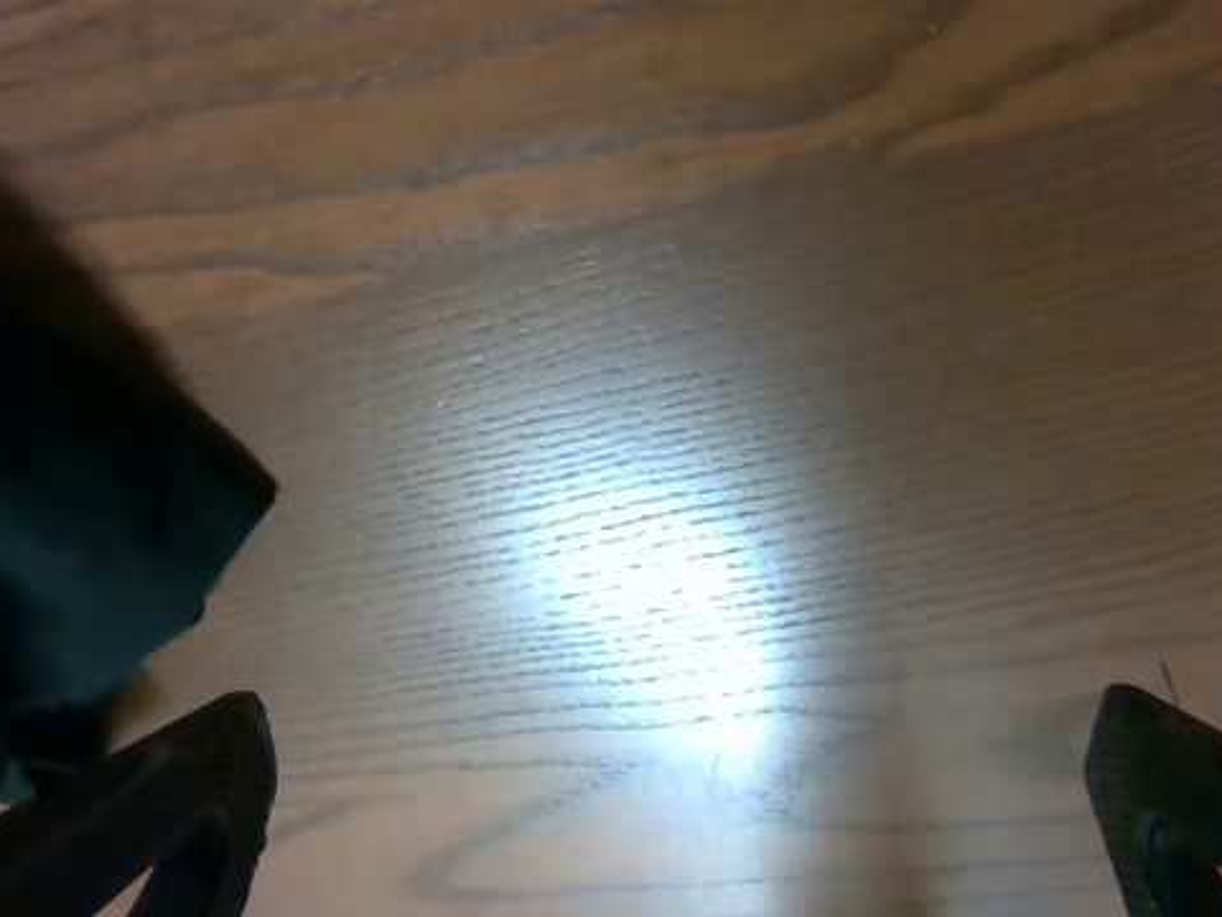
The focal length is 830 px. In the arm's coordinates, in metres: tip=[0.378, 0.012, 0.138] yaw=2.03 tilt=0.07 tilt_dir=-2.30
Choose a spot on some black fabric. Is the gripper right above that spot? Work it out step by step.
Black fabric: at (67, 500)
Going straight down, the gripper lands at: (692, 390)
Offset right in the image ≈ -0.176 m
Offset up in the image ≈ -0.029 m
Image right, in the arm's axes = (cos(yaw), sin(yaw)) = (cos(2.03), sin(2.03)) = (-0.443, 0.896)
Image up, in the arm's axes = (-sin(yaw), cos(yaw)) = (-0.896, -0.443)
Move = offset right × image right + offset up × image up = -0.176 × (-0.443, 0.896) + (-0.029) × (-0.896, -0.443) = (0.104, -0.145) m
Goal = tip + move = (0.378, 0.012) + (0.104, -0.145) = (0.482, -0.133) m
Distance to move = √(0.104² + (-0.145)²) = 0.178 m
Lined up (within 0.02 m)? 0.178 ≥ 0.02, so no
